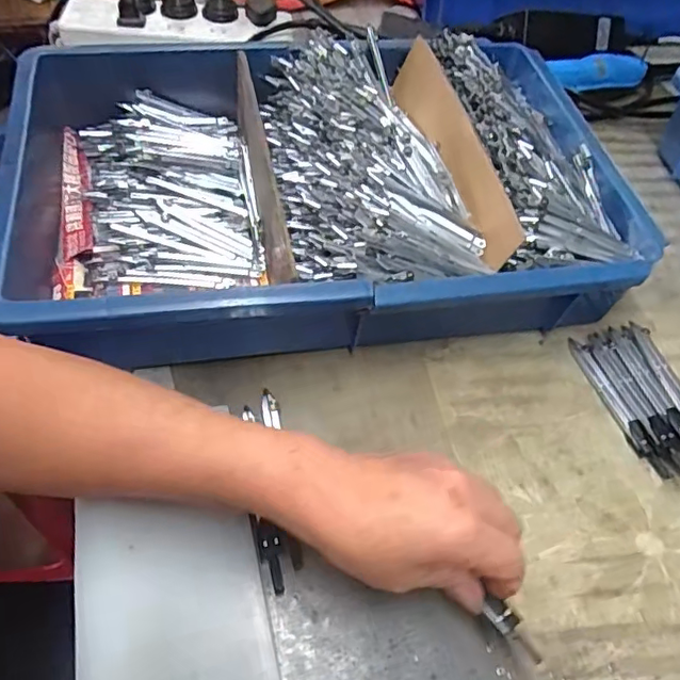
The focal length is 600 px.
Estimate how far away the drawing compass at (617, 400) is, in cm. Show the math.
Opposite edges: (579, 341), (670, 479)
Actual size ≈ 11.5 cm
Apparent size = √((670 - 579)² + (479 - 341)²) = 165 px
Depth = focal length × actual size / apparent size = 600 × 11.5 / 165 = 41.8 cm
